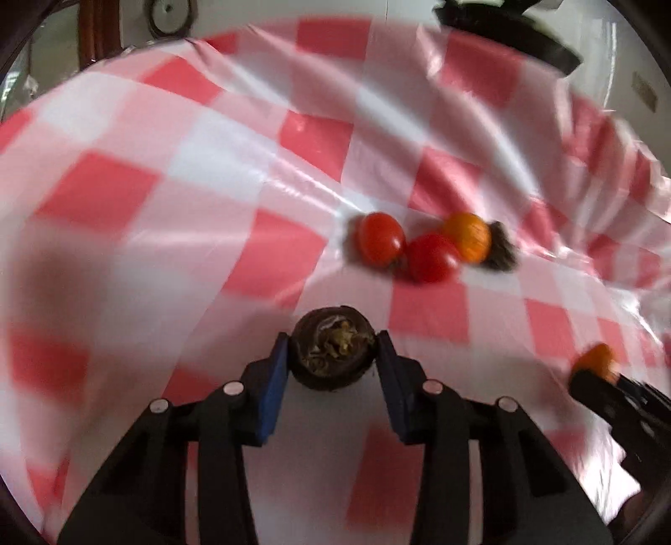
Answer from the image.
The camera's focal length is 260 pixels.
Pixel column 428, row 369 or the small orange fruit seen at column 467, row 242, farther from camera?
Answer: small orange fruit seen at column 467, row 242
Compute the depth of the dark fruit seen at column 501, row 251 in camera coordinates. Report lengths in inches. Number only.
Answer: 6.8
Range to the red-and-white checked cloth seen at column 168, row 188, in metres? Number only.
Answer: 0.106
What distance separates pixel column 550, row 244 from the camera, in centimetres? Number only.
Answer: 19.5
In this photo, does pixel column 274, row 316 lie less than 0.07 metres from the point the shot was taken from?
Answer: No.
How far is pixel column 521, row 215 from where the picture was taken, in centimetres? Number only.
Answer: 18.7
